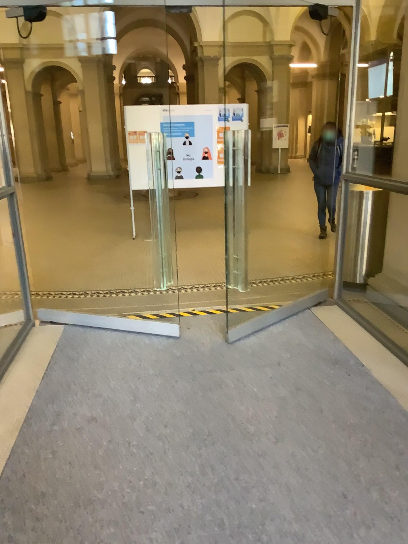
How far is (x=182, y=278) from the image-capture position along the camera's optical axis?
4758mm

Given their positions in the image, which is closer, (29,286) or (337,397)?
(337,397)

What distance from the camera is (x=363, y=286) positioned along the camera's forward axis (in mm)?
4422

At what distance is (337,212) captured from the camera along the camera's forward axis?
3.91 m

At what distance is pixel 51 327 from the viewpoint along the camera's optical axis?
3727mm

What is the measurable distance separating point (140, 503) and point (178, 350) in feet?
4.74

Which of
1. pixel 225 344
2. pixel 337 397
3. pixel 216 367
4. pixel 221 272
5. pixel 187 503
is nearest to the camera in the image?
pixel 187 503

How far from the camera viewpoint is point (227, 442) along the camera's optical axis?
2289 mm

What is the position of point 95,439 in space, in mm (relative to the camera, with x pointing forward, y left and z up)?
(2322, 555, -897)

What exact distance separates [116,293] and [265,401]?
2.22m

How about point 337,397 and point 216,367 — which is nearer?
point 337,397

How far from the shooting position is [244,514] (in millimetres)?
1843

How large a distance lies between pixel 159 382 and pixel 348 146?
8.10 feet

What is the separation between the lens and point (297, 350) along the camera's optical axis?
10.6ft

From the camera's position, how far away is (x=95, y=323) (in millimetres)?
3740

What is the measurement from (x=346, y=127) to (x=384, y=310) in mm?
1574

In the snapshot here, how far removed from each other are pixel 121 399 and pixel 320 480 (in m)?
1.22

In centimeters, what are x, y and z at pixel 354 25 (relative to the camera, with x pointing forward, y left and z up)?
(350, -118, 187)

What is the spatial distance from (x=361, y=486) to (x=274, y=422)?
57 cm

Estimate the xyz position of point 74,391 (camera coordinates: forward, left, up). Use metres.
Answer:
(2.77, 0.79, -0.77)

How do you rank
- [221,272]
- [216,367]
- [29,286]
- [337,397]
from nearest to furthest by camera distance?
[337,397] → [216,367] → [29,286] → [221,272]

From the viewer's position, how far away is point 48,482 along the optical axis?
2.04 metres

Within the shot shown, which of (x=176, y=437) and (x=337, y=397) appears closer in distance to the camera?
(x=176, y=437)
